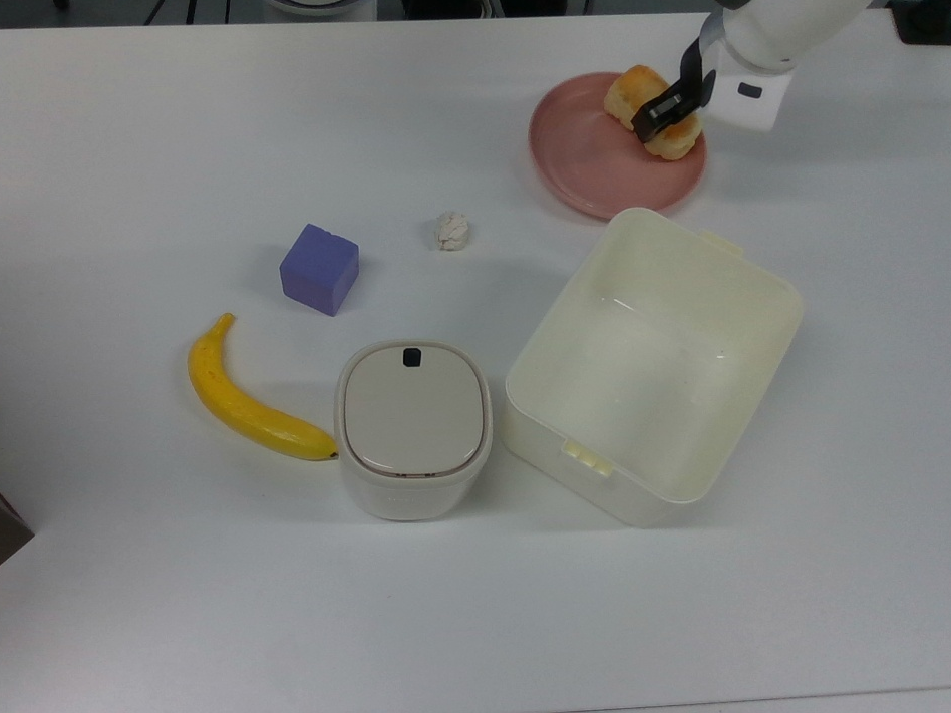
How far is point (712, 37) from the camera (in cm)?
80.6
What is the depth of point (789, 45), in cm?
75.2
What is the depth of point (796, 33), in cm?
72.9
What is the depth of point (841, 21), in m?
0.713
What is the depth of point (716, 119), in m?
0.807
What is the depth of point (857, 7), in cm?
69.7
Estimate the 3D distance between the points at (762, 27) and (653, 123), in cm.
17.5
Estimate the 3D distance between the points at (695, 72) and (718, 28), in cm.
6.9
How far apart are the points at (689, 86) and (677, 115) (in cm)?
6.8
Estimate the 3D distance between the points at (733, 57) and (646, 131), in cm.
15.0
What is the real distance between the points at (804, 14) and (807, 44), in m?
0.044
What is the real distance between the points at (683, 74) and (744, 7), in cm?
13.0
